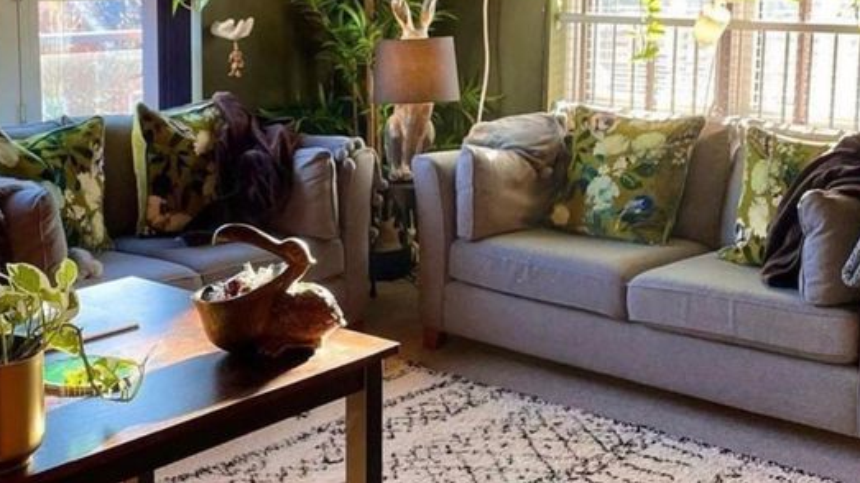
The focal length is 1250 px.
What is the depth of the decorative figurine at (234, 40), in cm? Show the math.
Opposite edges: (232, 18), (232, 78)
Actual size ≈ 24.8 cm
Size in the image = 78 - 18 = 60 px
Depth = focal length × actual size / size in the image = 1250 × 24.8 / 60 = 516.7 cm
